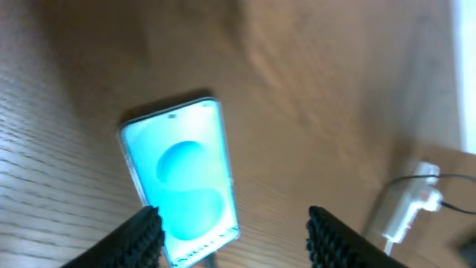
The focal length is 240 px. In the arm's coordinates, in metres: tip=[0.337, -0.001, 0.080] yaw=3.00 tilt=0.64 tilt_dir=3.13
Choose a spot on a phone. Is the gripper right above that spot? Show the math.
Phone: at (174, 138)
Where the gripper would land: (158, 144)
Error right in the picture: about 0.011 m
Error up in the picture: about 0.002 m
Picture right, in the arm's axes = (cos(yaw), sin(yaw)) = (cos(3.00), sin(3.00)) = (-0.990, 0.141)
Picture up, in the arm's axes = (-sin(yaw), cos(yaw)) = (-0.141, -0.990)
Move = error right * picture right + error up * picture up = 0.011 * (-0.990, 0.141) + 0.002 * (-0.141, -0.990) = (-0.011, 0.000) m
New position = tip + move = (0.337, -0.001) + (-0.011, 0.000) = (0.326, -0.001) m
Length of the move = sqrt((-0.011)^2 + 0.000^2) = 0.011 m
Lined up (within 0.02 m)? 0.011 < 0.02, so yes
